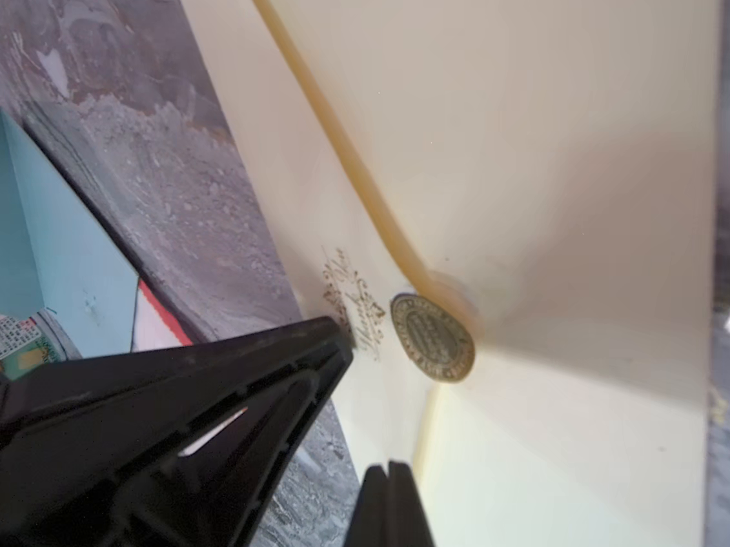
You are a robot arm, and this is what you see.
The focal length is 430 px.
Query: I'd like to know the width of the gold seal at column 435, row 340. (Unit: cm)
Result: Approximately 2.6 cm.
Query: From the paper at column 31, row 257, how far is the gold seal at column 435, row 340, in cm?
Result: Approximately 33.9 cm.
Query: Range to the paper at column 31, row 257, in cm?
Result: Approximately 31.7 cm.
